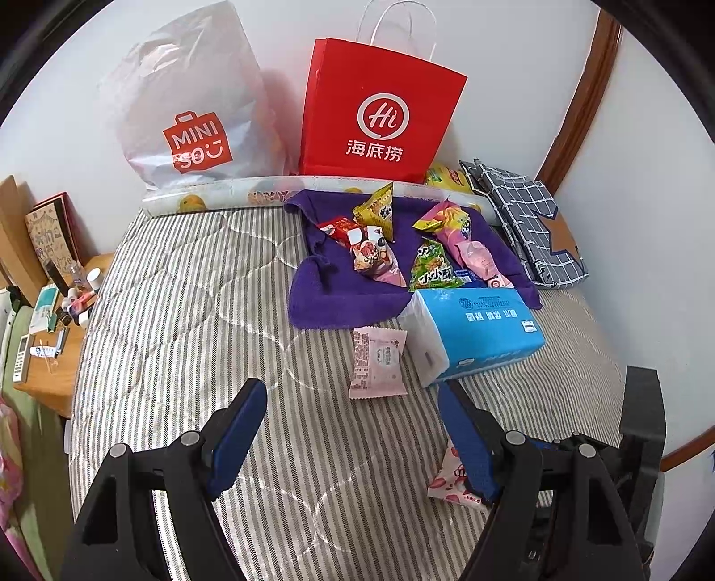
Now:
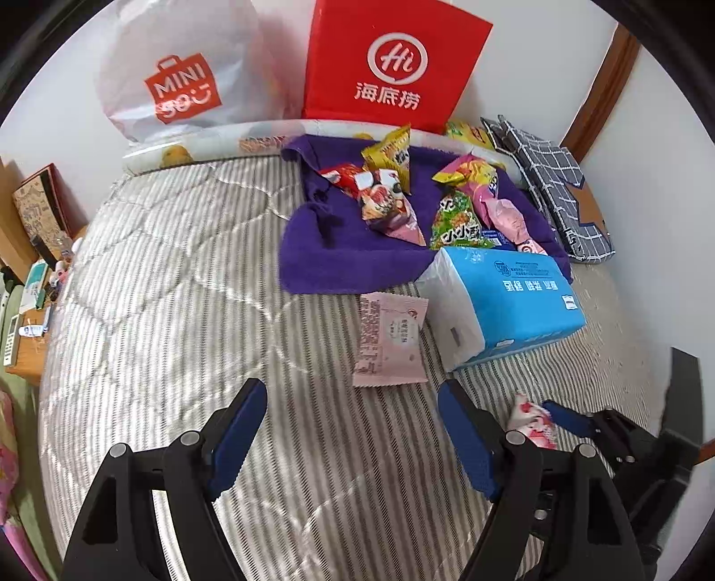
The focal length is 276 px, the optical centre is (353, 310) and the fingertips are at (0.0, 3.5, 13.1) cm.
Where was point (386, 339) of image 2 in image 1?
[374, 362]
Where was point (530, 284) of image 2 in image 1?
[491, 314]
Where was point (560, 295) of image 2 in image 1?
[519, 321]
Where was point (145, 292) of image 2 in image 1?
[176, 325]
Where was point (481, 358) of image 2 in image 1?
[450, 375]
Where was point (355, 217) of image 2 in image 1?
[348, 266]
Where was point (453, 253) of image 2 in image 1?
[425, 294]
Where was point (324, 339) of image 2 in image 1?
[326, 364]
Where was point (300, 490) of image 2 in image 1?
[311, 479]
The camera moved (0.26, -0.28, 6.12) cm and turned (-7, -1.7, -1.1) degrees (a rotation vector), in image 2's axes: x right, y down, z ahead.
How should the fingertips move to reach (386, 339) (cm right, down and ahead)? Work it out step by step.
Match in image 1: (374, 362)
Lens distortion: too large to triangulate
Depth by eye ≈ 19.6 cm
Right of the camera = (x - centre x) * depth / focal length = (386 - 353) * 19.6 / 276 = 2.3 cm
Down from the camera = (y - centre y) * depth / focal length = (339 - 310) * 19.6 / 276 = 2.1 cm
From the fingertips = (right, down, depth) - fingertips = (2.3, 2.1, 19.6) - (0.0, 3.5, 13.1) = (2.3, -1.4, 6.5) cm
Would the fingertips close on that exact spot? no
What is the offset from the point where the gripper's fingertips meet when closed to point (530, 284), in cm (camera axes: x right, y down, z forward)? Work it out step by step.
Match in image 1: (491, 314)
Lens distortion: too large to triangulate
Depth by eye ≈ 19.7 cm
Right of the camera ≈ 15.0 cm
Down from the camera ≈ -2.2 cm
From the fingertips = (right, down, depth) - fingertips = (15.0, -2.2, 19.7) - (0.0, 3.5, 13.1) = (15.0, -5.7, 6.6) cm
Would the fingertips close on that exact spot? no
